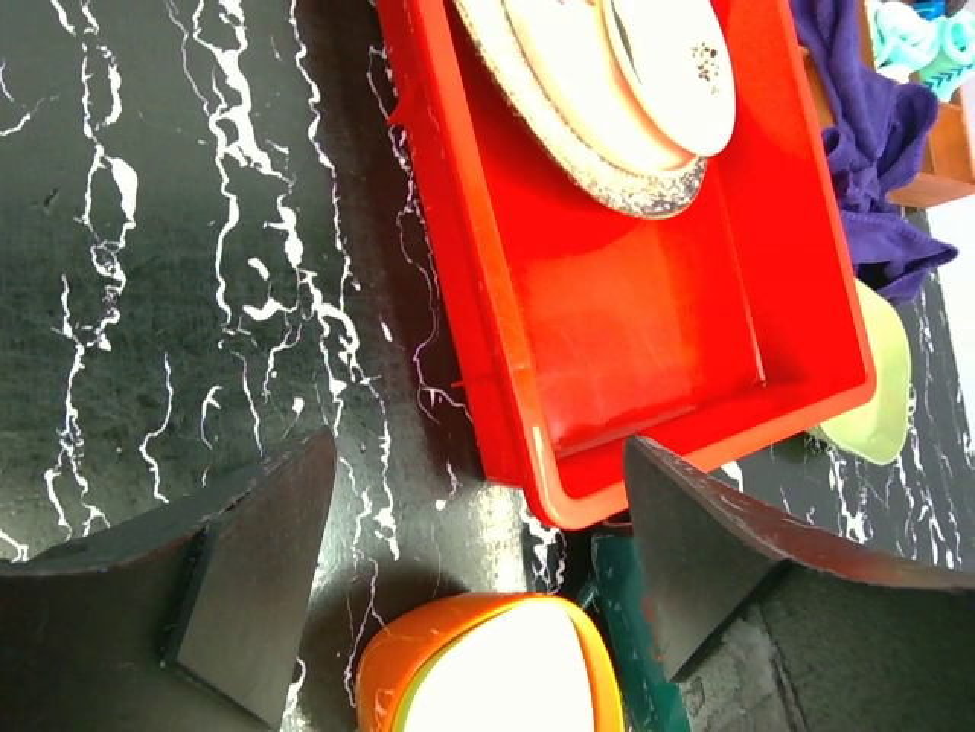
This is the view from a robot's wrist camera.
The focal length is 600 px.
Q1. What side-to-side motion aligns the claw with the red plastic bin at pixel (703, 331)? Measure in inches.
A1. right: 6.1 in

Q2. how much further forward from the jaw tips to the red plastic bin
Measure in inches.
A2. approx. 8.6 in

